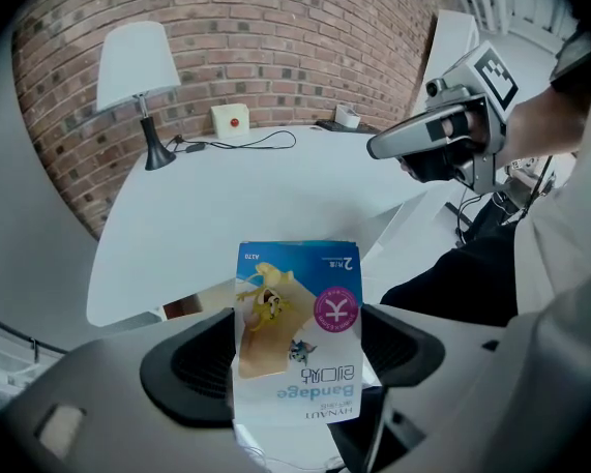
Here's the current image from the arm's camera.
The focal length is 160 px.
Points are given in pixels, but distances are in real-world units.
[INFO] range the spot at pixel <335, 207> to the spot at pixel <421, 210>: 142.6 centimetres.
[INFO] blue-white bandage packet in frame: True.
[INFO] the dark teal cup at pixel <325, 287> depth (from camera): Not in this picture.
